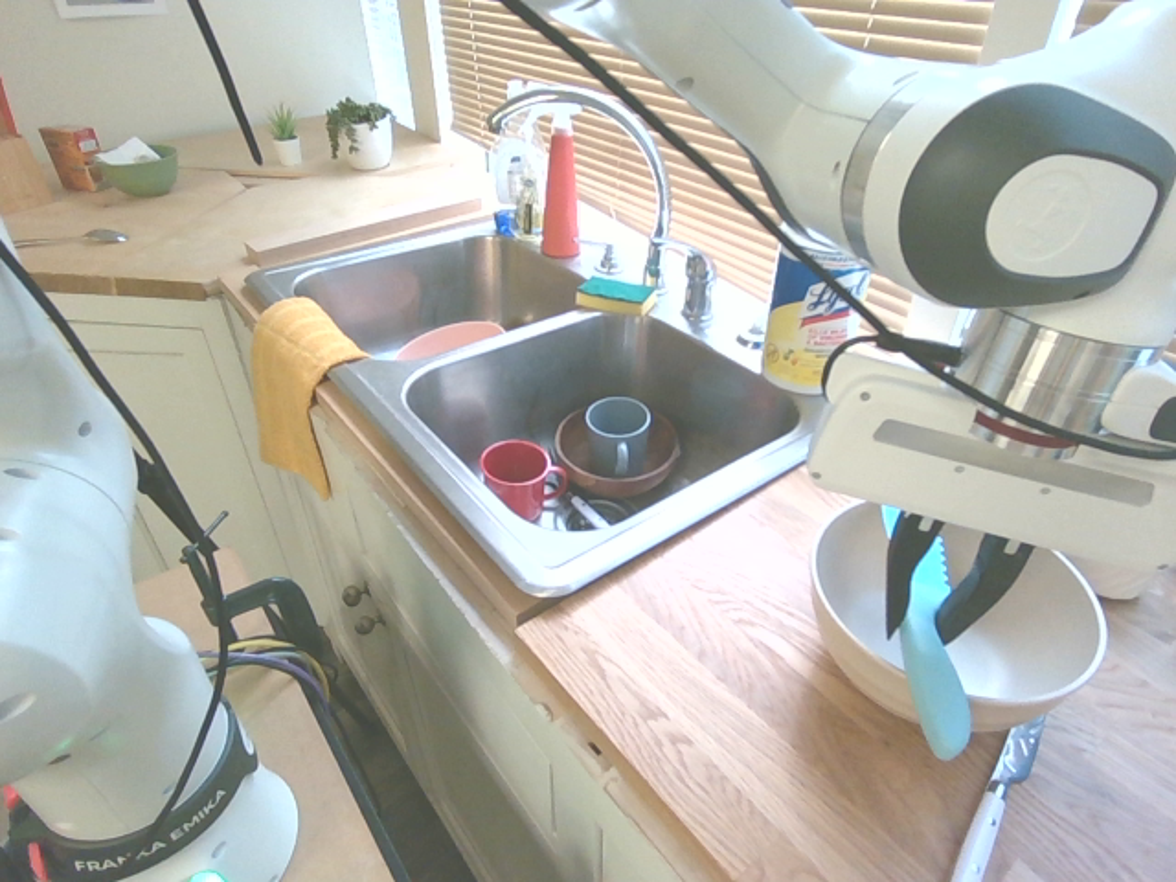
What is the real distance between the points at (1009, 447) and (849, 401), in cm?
8.4
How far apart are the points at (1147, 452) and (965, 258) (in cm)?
16.2
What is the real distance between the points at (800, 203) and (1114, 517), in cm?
23.1
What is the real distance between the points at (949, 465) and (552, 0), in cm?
30.2
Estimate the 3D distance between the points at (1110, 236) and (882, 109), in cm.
10.1
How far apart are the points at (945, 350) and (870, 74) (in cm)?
14.3
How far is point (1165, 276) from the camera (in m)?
0.310
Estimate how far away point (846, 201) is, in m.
0.320
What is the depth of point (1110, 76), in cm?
27.4
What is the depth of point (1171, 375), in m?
0.340
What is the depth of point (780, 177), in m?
0.379
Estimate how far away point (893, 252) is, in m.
0.295
